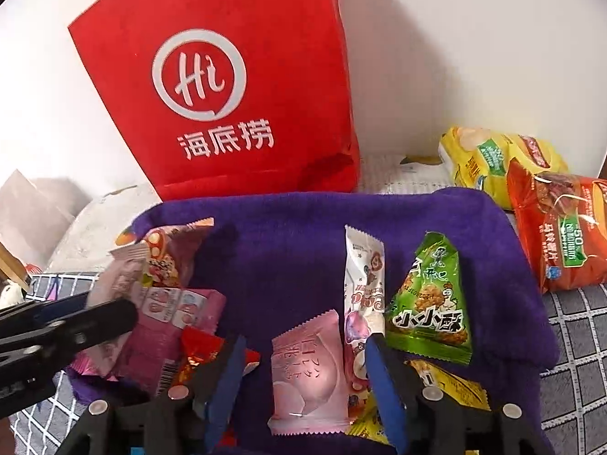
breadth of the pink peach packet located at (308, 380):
4.2 cm.
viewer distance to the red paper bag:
16.4 cm.
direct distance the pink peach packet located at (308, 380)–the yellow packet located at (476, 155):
24.8 cm.
